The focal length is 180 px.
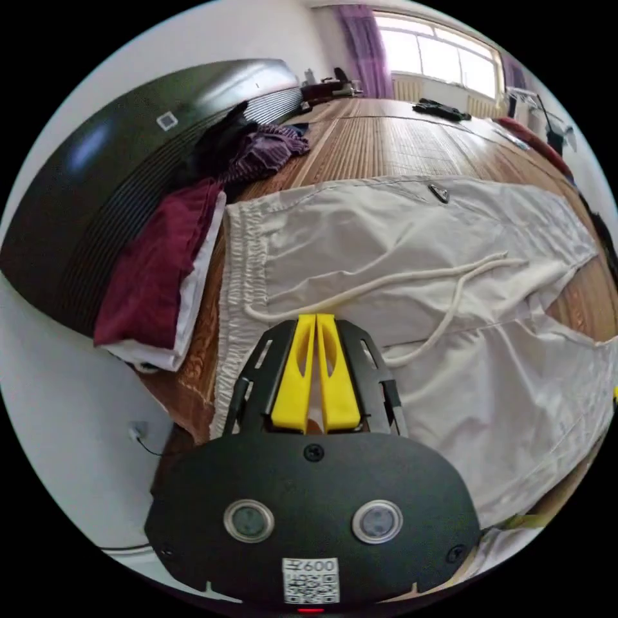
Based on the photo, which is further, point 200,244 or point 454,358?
point 200,244

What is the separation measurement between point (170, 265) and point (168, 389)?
11.42 inches

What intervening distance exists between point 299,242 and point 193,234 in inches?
9.94

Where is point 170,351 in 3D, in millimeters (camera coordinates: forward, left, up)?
(286, 280, -71)

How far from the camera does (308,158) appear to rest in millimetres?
538

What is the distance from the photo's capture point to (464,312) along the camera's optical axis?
0.220m

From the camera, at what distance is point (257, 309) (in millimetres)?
290

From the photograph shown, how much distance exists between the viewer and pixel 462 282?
9.39 inches

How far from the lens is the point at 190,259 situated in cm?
35.3

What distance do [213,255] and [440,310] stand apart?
1.715 ft

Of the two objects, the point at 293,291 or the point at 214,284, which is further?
the point at 214,284

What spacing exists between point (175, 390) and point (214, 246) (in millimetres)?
388

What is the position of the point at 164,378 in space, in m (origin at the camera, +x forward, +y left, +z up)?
(0.348, 0.373, -0.158)

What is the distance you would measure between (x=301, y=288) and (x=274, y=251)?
104 mm

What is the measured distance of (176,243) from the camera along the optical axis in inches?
12.04

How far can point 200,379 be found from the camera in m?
0.323

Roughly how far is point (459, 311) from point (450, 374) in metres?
0.095

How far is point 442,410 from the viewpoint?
18.9 cm

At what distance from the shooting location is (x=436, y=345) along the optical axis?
0.745 ft

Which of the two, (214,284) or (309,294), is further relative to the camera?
(214,284)

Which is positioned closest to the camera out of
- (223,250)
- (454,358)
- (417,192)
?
(454,358)

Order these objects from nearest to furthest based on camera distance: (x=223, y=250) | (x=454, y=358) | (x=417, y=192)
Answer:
1. (x=454, y=358)
2. (x=417, y=192)
3. (x=223, y=250)

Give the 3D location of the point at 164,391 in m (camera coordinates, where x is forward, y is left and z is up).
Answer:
(0.336, 0.370, -0.189)
